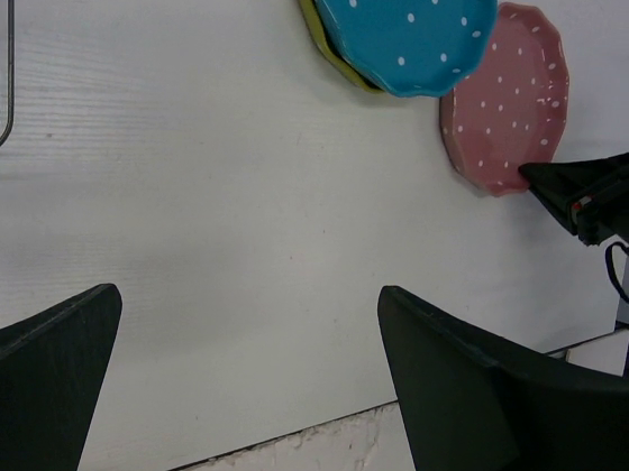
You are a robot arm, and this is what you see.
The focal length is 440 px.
- If the image were rotated by two quarter turns, would the teal-blue polka-dot plate at (410, 27) sit on the left or right?
= left
- Should a centred tool travel towards or away from the left side of the frame to grab the teal-blue polka-dot plate at (410, 27)?
= away from
